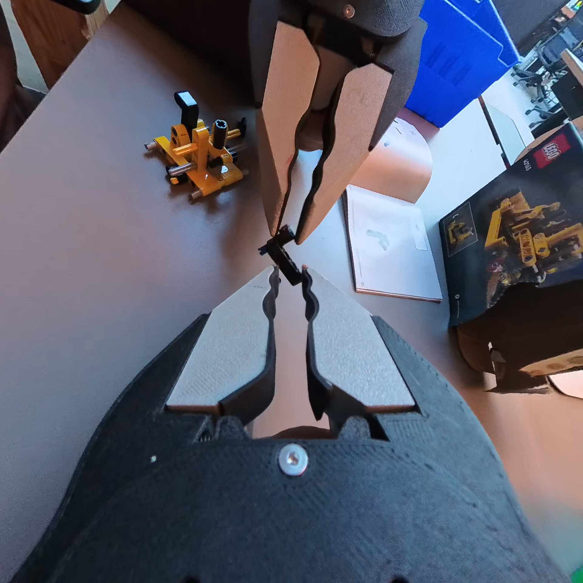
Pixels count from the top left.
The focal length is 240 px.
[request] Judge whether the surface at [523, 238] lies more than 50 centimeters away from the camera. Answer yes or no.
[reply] no
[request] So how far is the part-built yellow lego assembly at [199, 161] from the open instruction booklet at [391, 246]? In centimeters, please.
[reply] 18.5 centimeters
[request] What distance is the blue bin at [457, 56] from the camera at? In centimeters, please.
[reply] 30.8 centimeters
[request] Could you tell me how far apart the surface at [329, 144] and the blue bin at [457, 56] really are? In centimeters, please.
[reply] 33.4 centimeters
